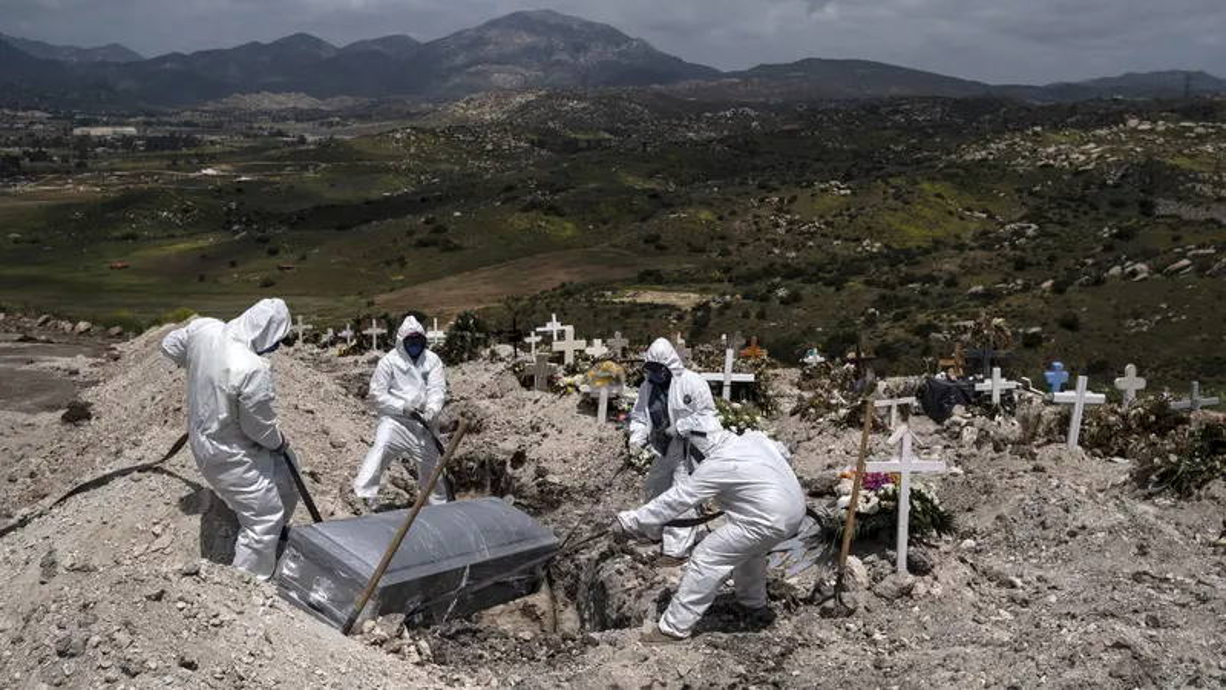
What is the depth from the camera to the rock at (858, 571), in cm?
821.9
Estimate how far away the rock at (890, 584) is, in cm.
805.5
